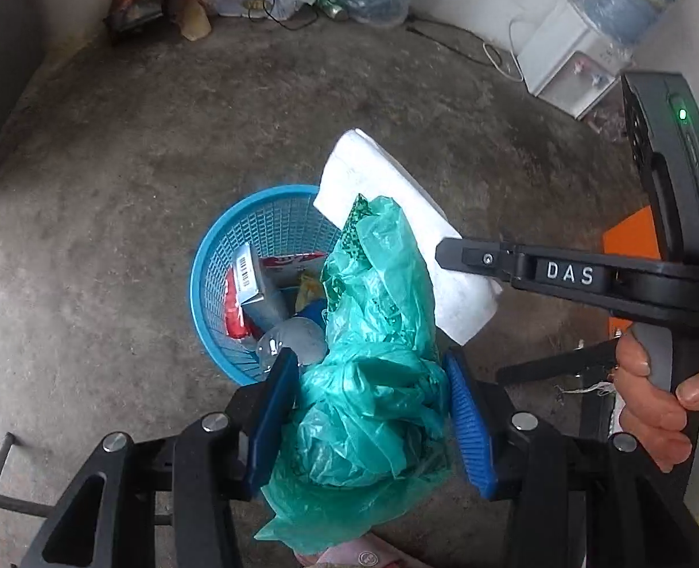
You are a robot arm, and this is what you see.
Where in the image do you see a crumpled green plastic bag, and how far from the camera (in m)? Answer: column 376, row 363, 0.096 m
Find the blue trash basket and give the pixel. Answer: column 255, row 225
